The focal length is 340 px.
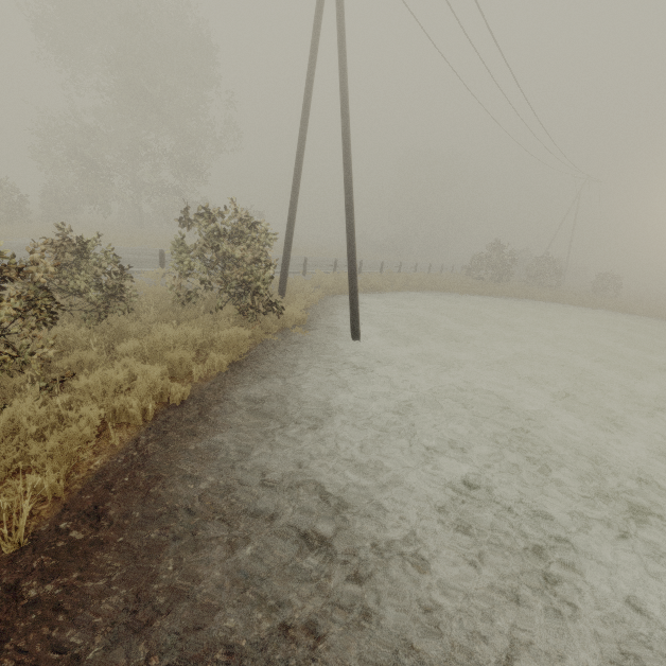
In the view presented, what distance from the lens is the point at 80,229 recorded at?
2270 centimetres

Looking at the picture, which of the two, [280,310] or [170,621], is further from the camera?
[280,310]

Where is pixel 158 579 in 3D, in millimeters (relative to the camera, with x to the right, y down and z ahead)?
(-1447, 2049, 2809)

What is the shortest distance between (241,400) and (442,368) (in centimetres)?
545

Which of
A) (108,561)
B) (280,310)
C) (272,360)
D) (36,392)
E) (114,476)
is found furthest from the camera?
(280,310)

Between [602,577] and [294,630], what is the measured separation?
330 cm

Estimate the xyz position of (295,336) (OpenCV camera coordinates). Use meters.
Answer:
(-1.03, 0.11, 9.31)

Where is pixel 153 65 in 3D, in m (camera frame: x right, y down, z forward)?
(-12.83, -19.12, 24.19)

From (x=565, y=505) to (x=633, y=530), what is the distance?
76cm

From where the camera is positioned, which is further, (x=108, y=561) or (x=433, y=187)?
(x=433, y=187)

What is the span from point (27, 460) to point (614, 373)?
47.0ft

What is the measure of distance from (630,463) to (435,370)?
3972 mm

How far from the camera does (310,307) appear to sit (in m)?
12.9

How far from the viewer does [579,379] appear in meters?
9.89

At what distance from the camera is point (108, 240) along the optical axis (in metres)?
21.1

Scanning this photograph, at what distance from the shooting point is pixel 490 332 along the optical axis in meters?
13.8

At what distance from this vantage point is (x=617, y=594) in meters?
3.43

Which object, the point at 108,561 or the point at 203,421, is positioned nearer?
the point at 108,561

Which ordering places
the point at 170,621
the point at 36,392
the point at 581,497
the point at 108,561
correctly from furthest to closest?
the point at 581,497 > the point at 36,392 > the point at 108,561 > the point at 170,621

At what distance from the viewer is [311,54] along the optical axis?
32.1 ft

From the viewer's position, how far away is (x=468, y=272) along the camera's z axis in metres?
30.2

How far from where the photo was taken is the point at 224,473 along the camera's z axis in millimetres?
4066
